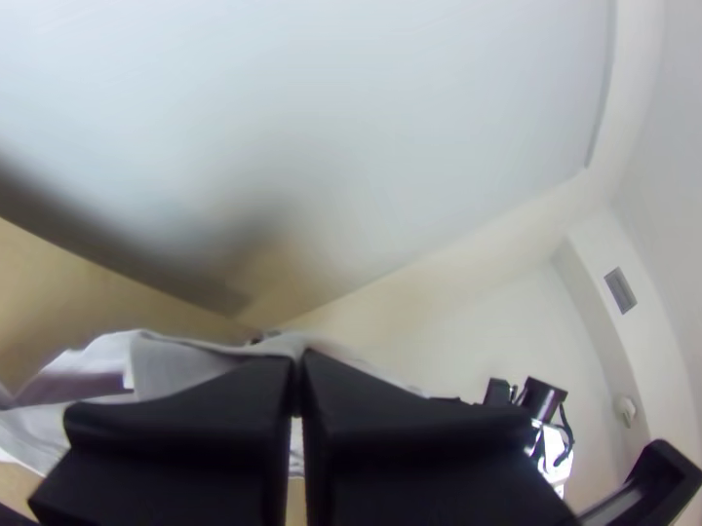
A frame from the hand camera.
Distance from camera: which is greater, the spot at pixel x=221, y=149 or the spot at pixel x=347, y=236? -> The spot at pixel x=347, y=236
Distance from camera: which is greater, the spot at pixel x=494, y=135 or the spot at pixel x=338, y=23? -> The spot at pixel x=494, y=135
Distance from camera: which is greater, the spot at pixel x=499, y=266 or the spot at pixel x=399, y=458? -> The spot at pixel x=499, y=266
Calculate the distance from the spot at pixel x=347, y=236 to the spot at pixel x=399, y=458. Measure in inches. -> 34 in
